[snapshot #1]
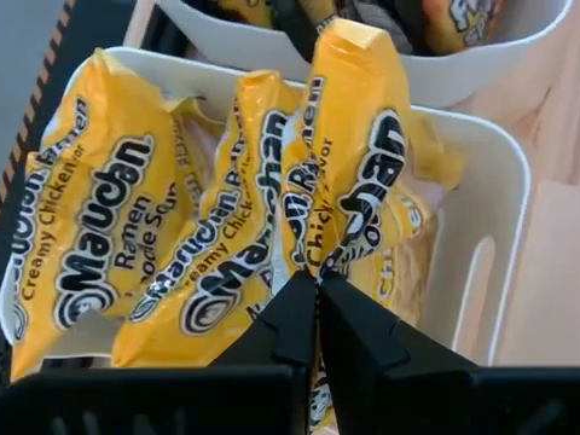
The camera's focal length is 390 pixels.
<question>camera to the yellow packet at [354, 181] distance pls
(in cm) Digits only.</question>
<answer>10</answer>
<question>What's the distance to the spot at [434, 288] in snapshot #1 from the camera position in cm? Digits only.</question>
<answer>23</answer>
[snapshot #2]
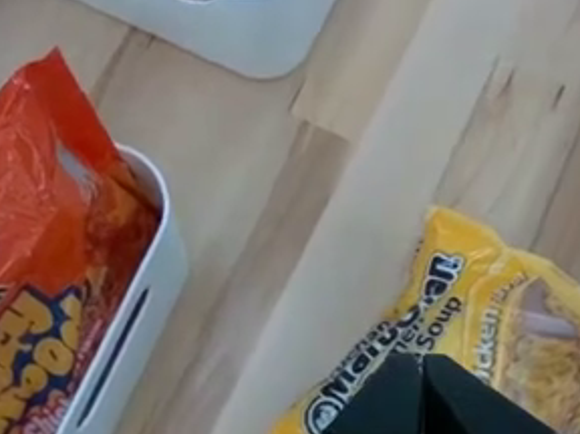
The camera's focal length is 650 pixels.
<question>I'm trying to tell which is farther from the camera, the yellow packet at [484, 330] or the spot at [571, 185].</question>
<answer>spot at [571, 185]</answer>
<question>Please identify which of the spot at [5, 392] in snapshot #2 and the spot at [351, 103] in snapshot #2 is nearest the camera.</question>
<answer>spot at [5, 392] in snapshot #2</answer>
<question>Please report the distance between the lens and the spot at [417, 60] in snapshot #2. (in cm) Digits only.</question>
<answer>34</answer>
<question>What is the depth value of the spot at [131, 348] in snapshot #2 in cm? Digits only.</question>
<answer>26</answer>
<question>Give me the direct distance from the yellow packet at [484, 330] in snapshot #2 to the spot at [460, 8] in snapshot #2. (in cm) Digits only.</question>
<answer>18</answer>
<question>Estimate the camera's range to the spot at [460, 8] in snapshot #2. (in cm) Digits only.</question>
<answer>35</answer>
